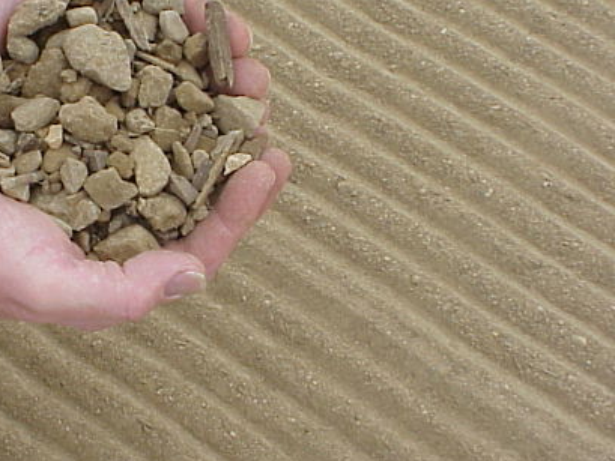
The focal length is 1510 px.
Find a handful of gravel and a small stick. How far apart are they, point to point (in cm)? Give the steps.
Handful of gravel: at (106, 107), depth ≈ 72.5 cm
Small stick: at (218, 45), depth ≈ 73.4 cm
Gap in the image plane ≈ 6.2 cm
Depth gap = 73.4 - 72.5 = 0.9 cm
Total distance = √(gap in the image plane² + depth gap²) = √(6.2² + 0.9²) = 6.3 cm
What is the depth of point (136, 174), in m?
0.706
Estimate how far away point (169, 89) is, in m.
0.726
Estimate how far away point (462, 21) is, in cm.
92.3
